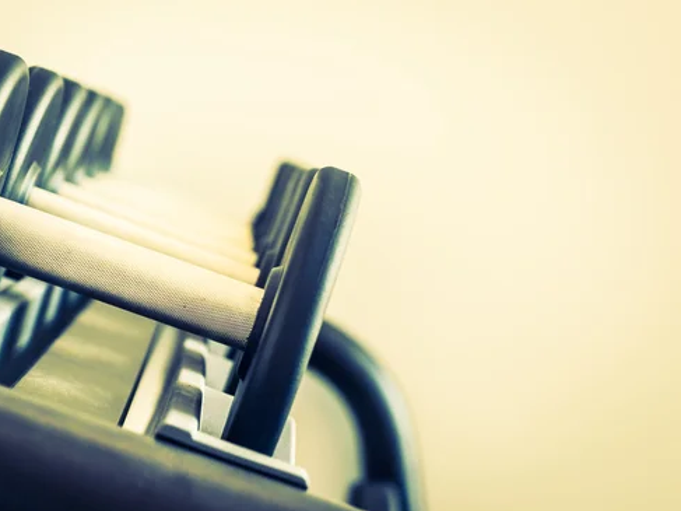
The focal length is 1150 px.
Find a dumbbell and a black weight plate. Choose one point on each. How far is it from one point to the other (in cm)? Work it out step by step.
Dumbbell: pixel (106, 261), depth ≈ 53.3 cm
Black weight plate: pixel (294, 311), depth ≈ 48.5 cm
Difference in the image plane ≈ 8.8 cm
Depth difference = 53.3 − 48.5 = 4.8 cm
Straight-line distance = √(difference in the image plane² + depth difference²) = √(8.8² + 4.8²) = 10.0 cm
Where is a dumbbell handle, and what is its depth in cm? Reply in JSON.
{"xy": [118, 273], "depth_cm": 53.3}
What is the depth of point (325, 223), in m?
0.494
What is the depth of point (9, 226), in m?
0.520
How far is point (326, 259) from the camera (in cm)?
49.0
